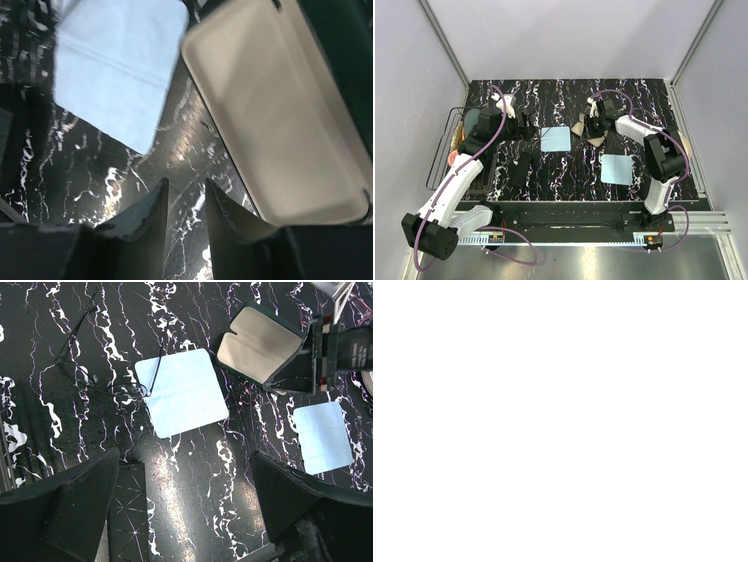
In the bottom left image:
> Please tell me the depth of the open case @ <256, 343> as seen from the camera.
~445mm
> Compared with the spot at pixel <79, 434>, is the blue cloth @ <183, 393> closer to the camera?
nope
> Report the depth value at the sunglasses @ <78, 369>.
~348mm
> I'm checking: the spot at pixel <110, 318> further than 200mm from the camera?
yep
> Give the depth of the spot at pixel <215, 503> relative to the camera.
~383mm
